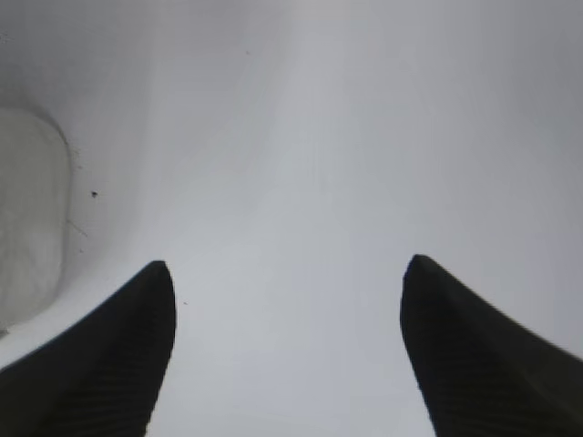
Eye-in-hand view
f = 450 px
1. Can you tell how far point (397, 402) is from the camera? Reply in plain English.
Maybe 29 cm.
2. Point (189, 418) vs point (117, 330), which is nearer the lens? Reply in plain English.
Should be point (117, 330).
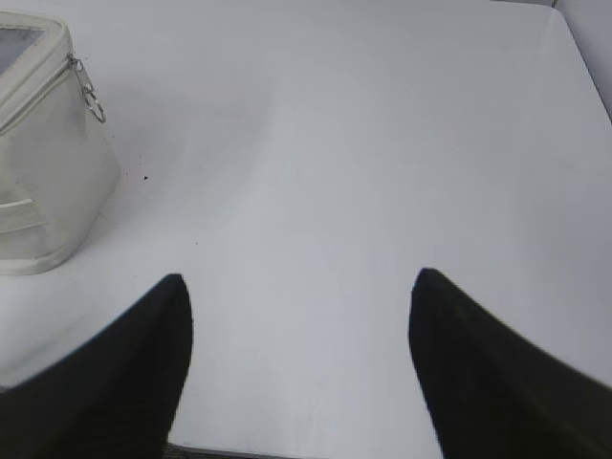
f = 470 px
3. Can you tell how far point (203, 24) is from the camera? Reply in plain English.
Maybe 59 cm.
4. Point (192, 426) vs point (415, 46), which is nearer the lens? Reply in plain English.
Should be point (192, 426).
